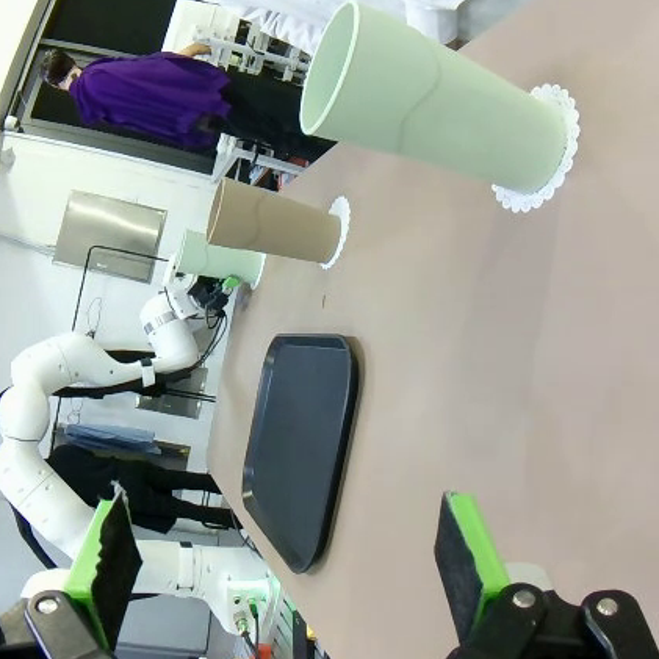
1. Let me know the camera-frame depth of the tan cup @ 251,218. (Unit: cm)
65.1cm
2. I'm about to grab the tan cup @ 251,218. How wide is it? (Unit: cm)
7.1cm
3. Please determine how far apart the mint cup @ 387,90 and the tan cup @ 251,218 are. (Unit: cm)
38.4cm
